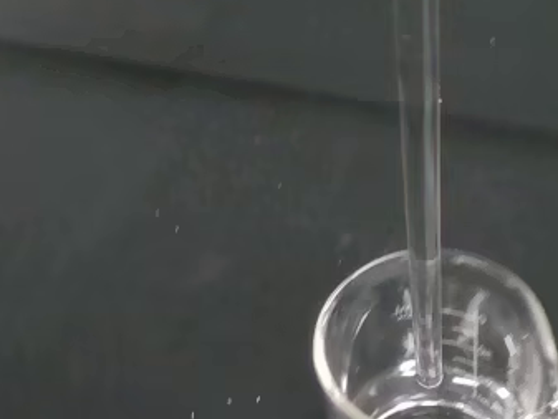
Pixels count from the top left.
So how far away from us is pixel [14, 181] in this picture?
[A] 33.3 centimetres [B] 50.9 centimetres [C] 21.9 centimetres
B
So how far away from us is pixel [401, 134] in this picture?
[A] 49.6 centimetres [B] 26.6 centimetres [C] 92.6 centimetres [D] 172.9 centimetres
A
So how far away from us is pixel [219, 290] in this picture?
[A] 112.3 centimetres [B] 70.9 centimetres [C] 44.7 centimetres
C
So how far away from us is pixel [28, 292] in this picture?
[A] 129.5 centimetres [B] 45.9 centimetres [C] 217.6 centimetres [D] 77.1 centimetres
B
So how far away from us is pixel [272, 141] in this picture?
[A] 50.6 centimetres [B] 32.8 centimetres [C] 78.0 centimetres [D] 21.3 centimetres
A
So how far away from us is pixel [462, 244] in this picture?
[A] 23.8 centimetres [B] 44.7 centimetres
B
